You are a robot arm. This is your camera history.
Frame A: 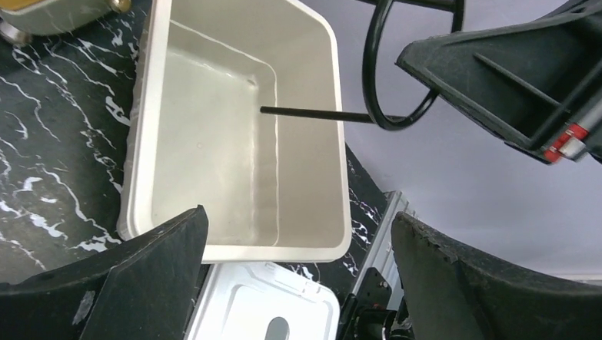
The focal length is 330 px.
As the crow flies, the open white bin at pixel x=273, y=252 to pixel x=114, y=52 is 0.293 meters.
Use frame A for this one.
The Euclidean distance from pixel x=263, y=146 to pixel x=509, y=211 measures 0.475 meters.
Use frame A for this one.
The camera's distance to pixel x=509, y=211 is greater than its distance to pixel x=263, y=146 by 0.147 meters.
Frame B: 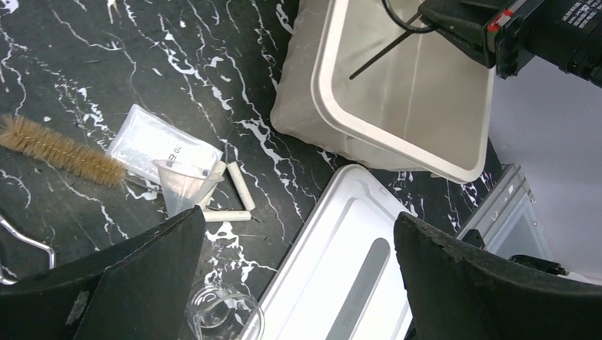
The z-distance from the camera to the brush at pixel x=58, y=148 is 0.264 meters.
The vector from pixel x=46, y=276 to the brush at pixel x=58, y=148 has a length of 0.239 meters.
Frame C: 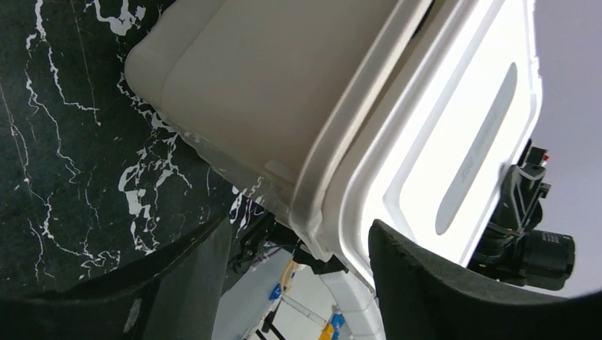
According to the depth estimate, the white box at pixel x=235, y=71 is 0.161 meters from the camera.
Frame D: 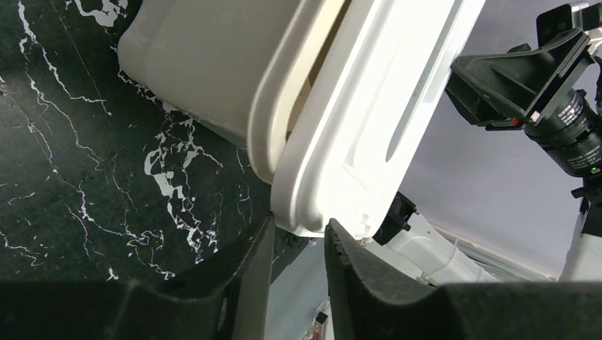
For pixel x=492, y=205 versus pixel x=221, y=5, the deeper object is pixel x=492, y=205.
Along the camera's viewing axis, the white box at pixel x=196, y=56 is 0.159 meters out.
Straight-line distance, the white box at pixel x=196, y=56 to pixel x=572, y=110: 0.358 meters.
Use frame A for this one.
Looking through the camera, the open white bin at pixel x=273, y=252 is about 0.270 meters away.
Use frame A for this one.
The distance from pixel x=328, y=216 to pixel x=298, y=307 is 0.156 meters.
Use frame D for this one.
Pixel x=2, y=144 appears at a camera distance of 0.175 meters.
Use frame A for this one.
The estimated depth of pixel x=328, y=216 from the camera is 0.359 meters.
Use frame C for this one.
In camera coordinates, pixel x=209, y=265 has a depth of 0.117 meters.
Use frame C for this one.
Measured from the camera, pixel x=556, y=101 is 0.573 meters away.
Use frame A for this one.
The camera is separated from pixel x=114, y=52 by 0.373 meters.
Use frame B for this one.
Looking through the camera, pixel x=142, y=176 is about 0.312 meters away.
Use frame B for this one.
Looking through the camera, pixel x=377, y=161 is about 0.388 meters away.
